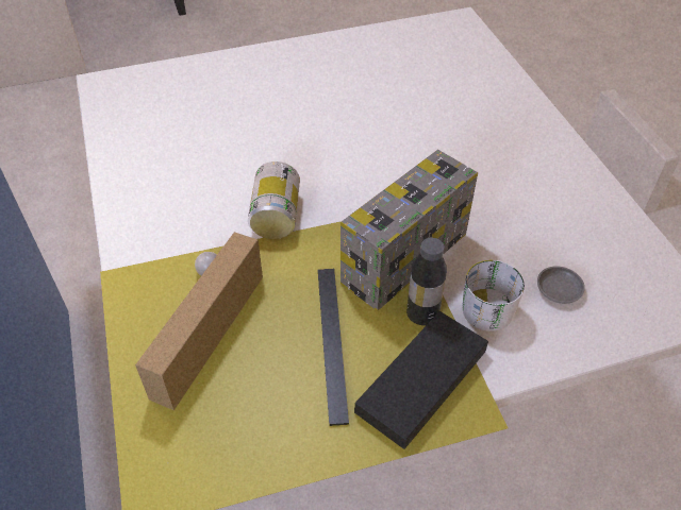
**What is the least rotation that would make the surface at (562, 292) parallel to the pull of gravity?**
90°

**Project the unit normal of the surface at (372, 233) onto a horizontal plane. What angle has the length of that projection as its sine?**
0°

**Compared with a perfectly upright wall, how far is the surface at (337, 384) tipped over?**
90°

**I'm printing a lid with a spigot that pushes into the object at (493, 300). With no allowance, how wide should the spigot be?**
7.8 cm

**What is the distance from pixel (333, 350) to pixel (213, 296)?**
18.2 cm

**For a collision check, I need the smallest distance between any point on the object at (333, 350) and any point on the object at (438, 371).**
0.9 cm

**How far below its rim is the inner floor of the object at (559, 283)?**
1.0 cm

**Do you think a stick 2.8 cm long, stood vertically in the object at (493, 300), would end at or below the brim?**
yes

